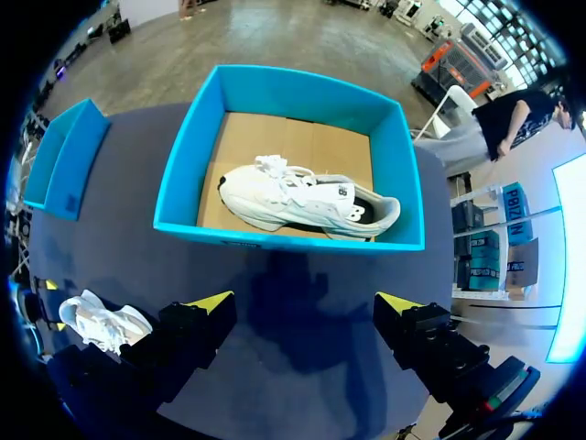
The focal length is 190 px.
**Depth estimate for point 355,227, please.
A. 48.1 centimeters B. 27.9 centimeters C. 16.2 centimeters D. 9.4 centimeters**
B

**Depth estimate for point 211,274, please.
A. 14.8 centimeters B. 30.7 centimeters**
B

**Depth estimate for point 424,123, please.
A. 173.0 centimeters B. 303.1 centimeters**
A

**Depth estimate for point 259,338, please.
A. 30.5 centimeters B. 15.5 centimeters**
A

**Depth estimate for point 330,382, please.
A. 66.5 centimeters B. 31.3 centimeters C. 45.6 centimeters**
B

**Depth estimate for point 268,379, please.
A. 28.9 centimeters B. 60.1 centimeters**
A

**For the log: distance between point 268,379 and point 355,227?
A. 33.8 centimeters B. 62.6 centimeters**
A

